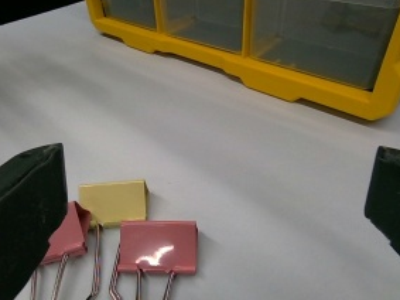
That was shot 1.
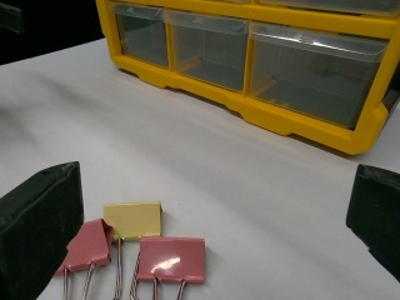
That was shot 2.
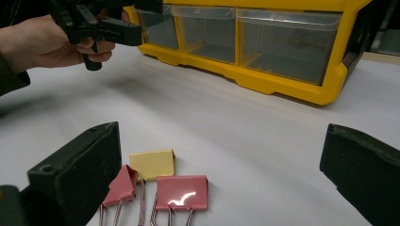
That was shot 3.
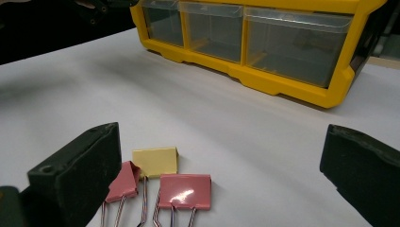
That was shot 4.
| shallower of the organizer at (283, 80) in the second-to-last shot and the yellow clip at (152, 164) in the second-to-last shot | The yellow clip |
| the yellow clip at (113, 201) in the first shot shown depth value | 19 centimetres |
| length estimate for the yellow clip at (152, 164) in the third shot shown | 4 centimetres |
